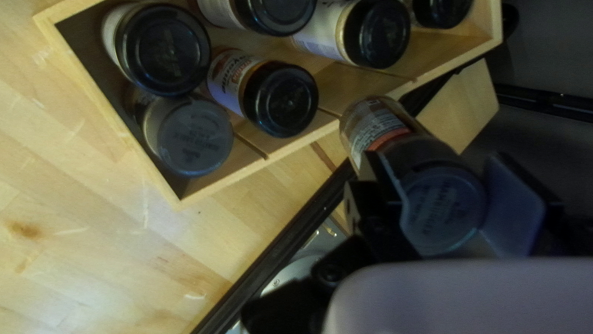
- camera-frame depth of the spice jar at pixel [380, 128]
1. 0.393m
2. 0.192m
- 2.
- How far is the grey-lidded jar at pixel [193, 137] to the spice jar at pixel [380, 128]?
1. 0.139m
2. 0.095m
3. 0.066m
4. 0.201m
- 2.
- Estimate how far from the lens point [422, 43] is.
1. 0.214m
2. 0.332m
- 2.
